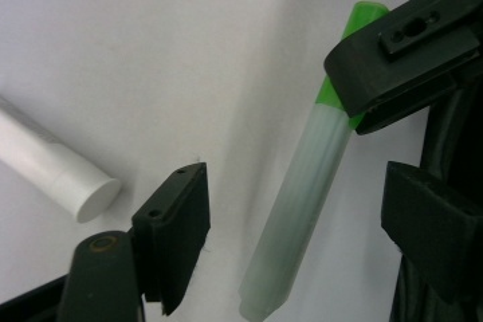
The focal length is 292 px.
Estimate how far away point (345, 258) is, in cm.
16.5
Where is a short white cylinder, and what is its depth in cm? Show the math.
Pixel: (52, 167)
Endpoints: (28, 179), (57, 138)
Size in pixels = √((57 − 28)² + (179 − 138)²) = 50 px
Physical size ≈ 2.4 cm
Depth = focal length × physical size ÷ size in pixels = 292 × 2.4 ÷ 50 = 14.0 cm
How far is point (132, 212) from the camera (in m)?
0.160
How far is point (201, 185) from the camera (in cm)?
8.9
